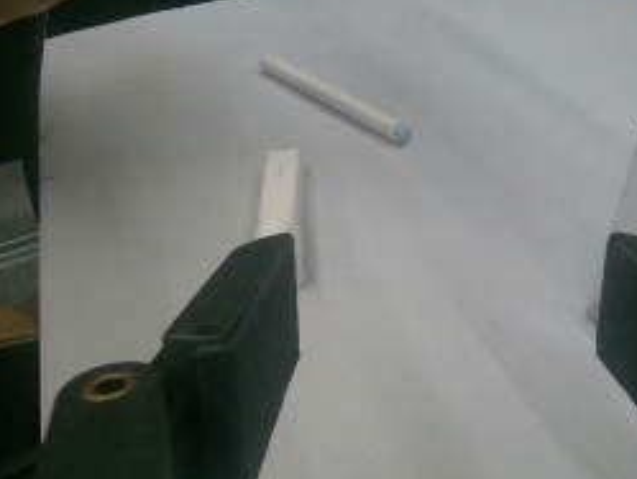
Estimate how far from the lens the marker at (336, 96) is. In inches, please.
roughly 14.6in
Report the depth value at the point at (103, 242). In inches, please.
roughly 12.3in
What distance is the point at (67, 78) from the camera at in inches?
roughly 17.5in
Report the point-to-point distance between the marker at (336, 96) and the point at (154, 190). In inches, please.
roughly 5.1in
